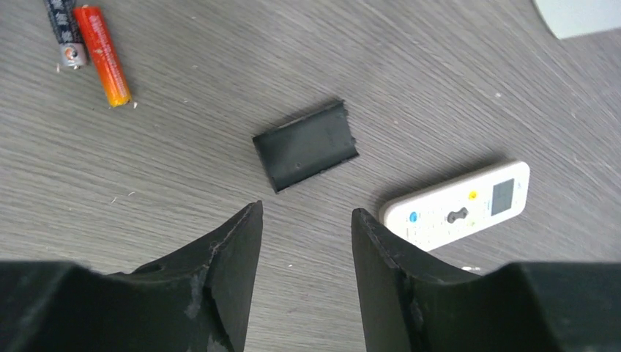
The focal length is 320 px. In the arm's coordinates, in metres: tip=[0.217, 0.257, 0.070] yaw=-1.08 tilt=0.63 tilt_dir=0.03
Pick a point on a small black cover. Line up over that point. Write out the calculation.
Small black cover: at (305, 144)
Spot straight below the gripper: (279, 175)
Error right in the image ~ 0.017 m
Error up in the image ~ 0.018 m
Image right, in the arm's axes = (cos(yaw), sin(yaw)) = (cos(-1.08), sin(-1.08)) = (0.471, -0.882)
Image up, in the arm's axes = (-sin(yaw), cos(yaw)) = (0.882, 0.471)
Move = error right * image right + error up * image up = 0.017 * (0.471, -0.882) + 0.018 * (0.882, 0.471) = (0.024, -0.007) m
New position = tip + move = (0.217, 0.257) + (0.024, -0.007) = (0.241, 0.250) m
Length of the move = sqrt(0.024**2 + (-0.007)**2) = 0.025 m
Lined up to begin with (within 0.02 m)? 0.025 >= 0.02, so no
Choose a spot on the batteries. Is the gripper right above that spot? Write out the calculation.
Batteries: at (88, 39)
Spot straight below the gripper: (279, 175)
Error right in the image ~ -0.089 m
Error up in the image ~ 0.076 m
Image right, in the arm's axes = (cos(yaw), sin(yaw)) = (cos(-1.08), sin(-1.08)) = (0.471, -0.882)
Image up, in the arm's axes = (-sin(yaw), cos(yaw)) = (0.882, 0.471)
Move = error right * image right + error up * image up = -0.089 * (0.471, -0.882) + 0.076 * (0.882, 0.471) = (0.025, 0.114) m
New position = tip + move = (0.217, 0.257) + (0.025, 0.114) = (0.242, 0.371) m
Length of the move = sqrt(0.025**2 + 0.114**2) = 0.117 m
Lined up (within 0.02 m)? 0.117 >= 0.02, so no
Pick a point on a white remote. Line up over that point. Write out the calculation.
White remote: at (457, 205)
Spot straight below the gripper: (279, 175)
Error right in the image ~ 0.132 m
Error up in the image ~ -0.032 m
Image right, in the arm's axes = (cos(yaw), sin(yaw)) = (cos(-1.08), sin(-1.08)) = (0.471, -0.882)
Image up, in the arm's axes = (-sin(yaw), cos(yaw)) = (0.882, 0.471)
Move = error right * image right + error up * image up = 0.132 * (0.471, -0.882) + (-0.032) * (0.882, 0.471) = (0.034, -0.131) m
New position = tip + move = (0.217, 0.257) + (0.034, -0.131) = (0.251, 0.126) m
Length of the move = sqrt(0.034**2 + (-0.131)**2) = 0.135 m
Lined up to begin with (within 0.02 m)? 0.135 >= 0.02, so no
